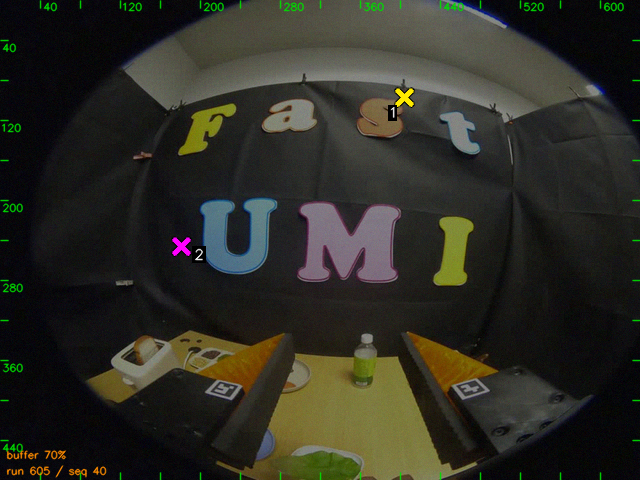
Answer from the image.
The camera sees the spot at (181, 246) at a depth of 31 inches.
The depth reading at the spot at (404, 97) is 28 inches.
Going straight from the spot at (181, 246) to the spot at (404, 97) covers 47 inches.
